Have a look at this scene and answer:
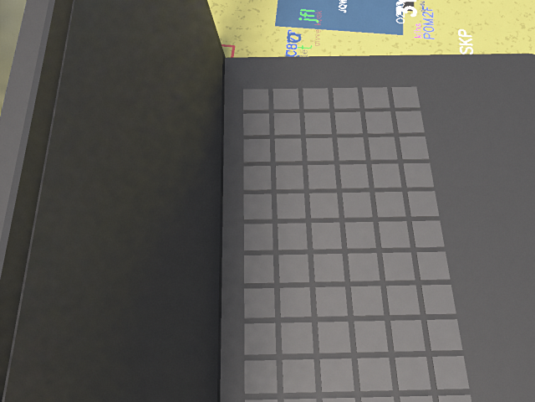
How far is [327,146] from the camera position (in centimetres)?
35.8

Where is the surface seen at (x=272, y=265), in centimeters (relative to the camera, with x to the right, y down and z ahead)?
(0.2, 3.5, 32.2)

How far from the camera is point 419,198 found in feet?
1.12

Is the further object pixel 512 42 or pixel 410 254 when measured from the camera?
pixel 512 42

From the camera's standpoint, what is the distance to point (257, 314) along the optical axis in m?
0.31

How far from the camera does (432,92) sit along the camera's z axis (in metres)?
0.38

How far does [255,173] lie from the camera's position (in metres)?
0.35

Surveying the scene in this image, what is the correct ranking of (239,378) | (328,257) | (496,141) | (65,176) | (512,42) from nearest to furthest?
(65,176)
(239,378)
(328,257)
(496,141)
(512,42)

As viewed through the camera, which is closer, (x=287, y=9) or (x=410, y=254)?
(x=410, y=254)

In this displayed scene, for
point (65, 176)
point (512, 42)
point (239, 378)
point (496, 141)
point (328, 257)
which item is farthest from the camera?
point (512, 42)

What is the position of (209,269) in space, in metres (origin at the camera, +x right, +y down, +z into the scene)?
(-0.029, 0.033, 0.290)

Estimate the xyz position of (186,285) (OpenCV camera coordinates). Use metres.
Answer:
(-0.034, 0.035, 0.247)

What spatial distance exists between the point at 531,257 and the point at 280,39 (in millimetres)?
217

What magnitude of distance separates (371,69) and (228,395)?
22.3 cm

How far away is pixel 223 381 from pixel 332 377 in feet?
0.18

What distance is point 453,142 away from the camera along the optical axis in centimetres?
36.1

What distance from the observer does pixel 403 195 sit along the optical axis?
0.34 metres

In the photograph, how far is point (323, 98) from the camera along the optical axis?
37.4 centimetres

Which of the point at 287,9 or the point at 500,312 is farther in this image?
the point at 287,9

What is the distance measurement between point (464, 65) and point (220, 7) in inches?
6.91

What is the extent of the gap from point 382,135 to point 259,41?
0.12 metres

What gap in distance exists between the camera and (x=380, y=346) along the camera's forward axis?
30.2cm

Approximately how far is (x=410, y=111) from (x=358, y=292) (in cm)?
12.5
